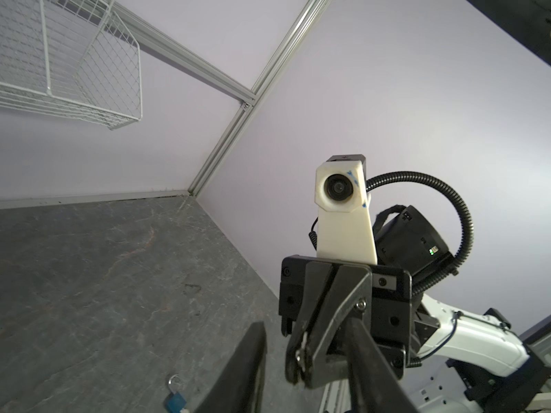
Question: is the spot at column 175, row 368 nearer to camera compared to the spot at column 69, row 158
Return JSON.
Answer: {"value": true}

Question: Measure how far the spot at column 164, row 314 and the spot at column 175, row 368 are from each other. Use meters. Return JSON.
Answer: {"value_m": 0.102}

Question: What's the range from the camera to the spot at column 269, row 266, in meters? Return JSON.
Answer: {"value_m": 0.820}

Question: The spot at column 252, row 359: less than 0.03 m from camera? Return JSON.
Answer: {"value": false}

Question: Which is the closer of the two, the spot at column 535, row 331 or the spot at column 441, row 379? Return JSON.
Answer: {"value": "spot at column 441, row 379"}

